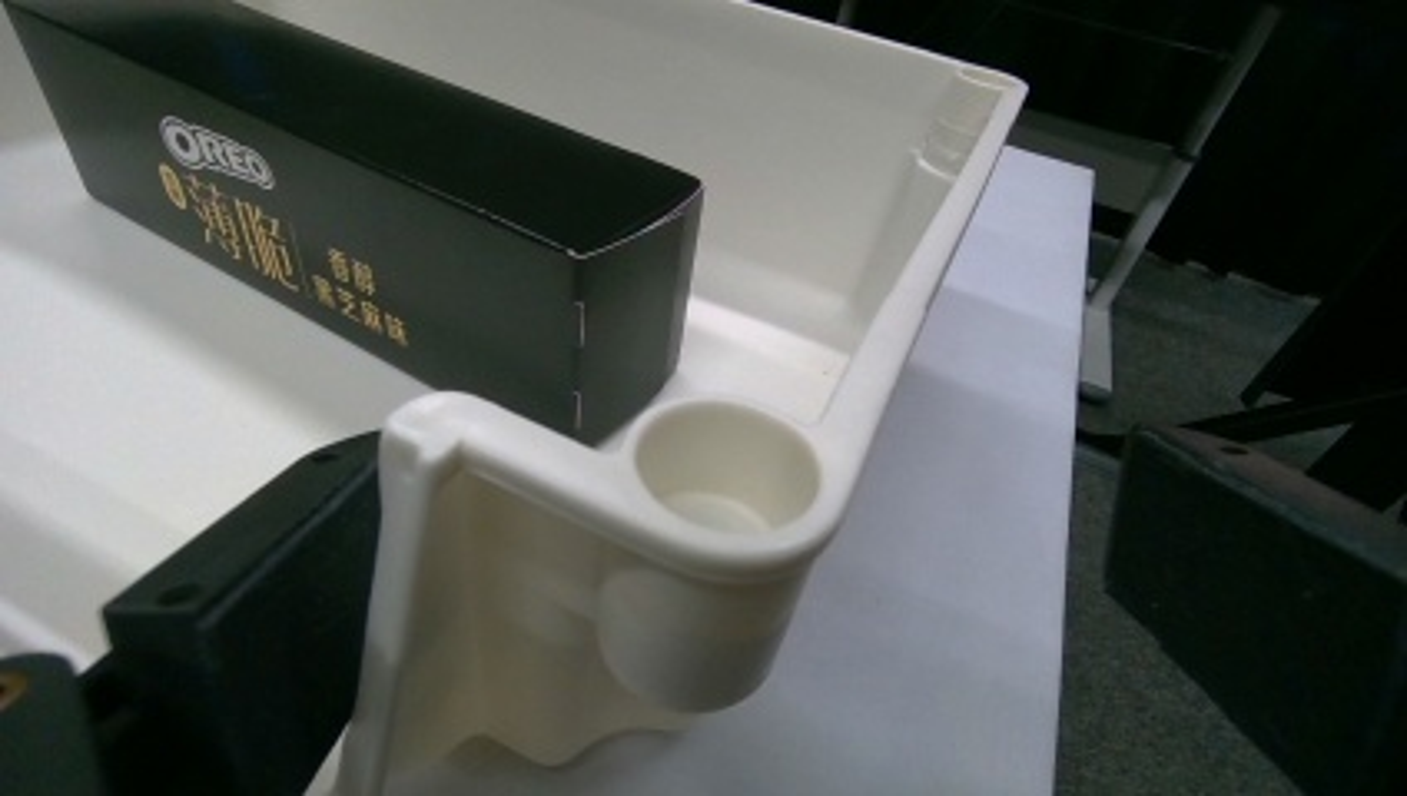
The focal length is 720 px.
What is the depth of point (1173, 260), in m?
2.242
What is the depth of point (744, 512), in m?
0.072
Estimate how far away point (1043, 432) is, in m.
0.212
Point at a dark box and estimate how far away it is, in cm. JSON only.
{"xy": [472, 237], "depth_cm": 14.2}
